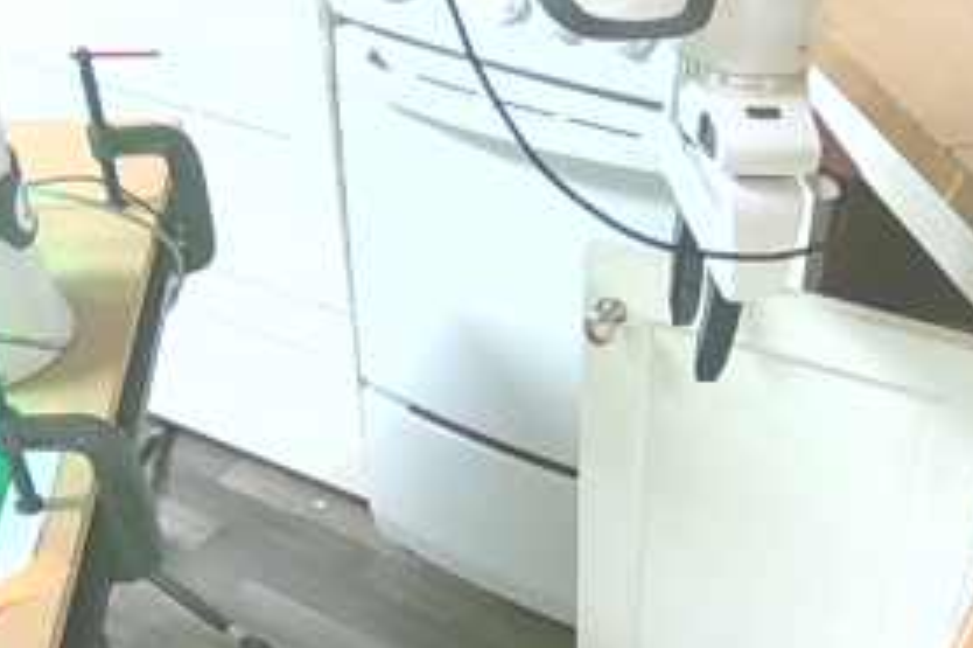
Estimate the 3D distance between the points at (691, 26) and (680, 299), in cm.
24.1
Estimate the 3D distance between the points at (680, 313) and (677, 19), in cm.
26.0
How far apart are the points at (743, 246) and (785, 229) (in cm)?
2.7
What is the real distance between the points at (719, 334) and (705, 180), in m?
0.10
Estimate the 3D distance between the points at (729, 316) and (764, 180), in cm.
12.2
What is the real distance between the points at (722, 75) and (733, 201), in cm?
7.7
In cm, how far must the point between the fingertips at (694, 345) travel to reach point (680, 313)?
3.2
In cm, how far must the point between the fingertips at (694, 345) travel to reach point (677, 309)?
3.3
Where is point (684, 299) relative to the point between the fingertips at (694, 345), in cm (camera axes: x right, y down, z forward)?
-0.7, -3.3, 1.4
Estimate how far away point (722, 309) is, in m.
0.90
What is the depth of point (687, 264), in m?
0.97
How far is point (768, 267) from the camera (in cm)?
82.5
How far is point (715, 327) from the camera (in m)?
0.91
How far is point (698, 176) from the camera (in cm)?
89.2
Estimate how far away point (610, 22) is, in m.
0.78
